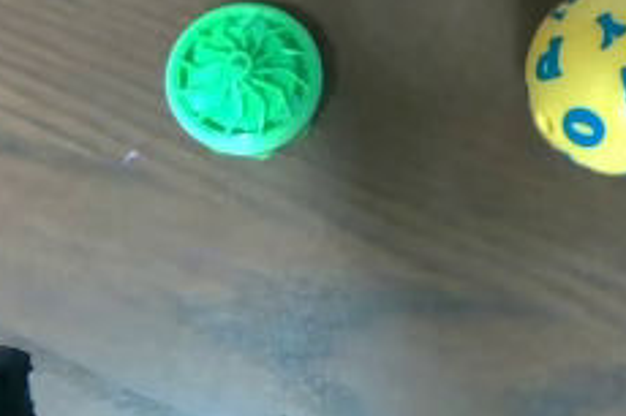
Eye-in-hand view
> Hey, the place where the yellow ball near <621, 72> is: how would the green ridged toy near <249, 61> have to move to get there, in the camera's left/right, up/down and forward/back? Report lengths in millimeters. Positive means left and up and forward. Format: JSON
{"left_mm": -118, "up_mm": -4, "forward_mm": -26}
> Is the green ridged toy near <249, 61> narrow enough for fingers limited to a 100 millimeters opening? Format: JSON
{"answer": true}
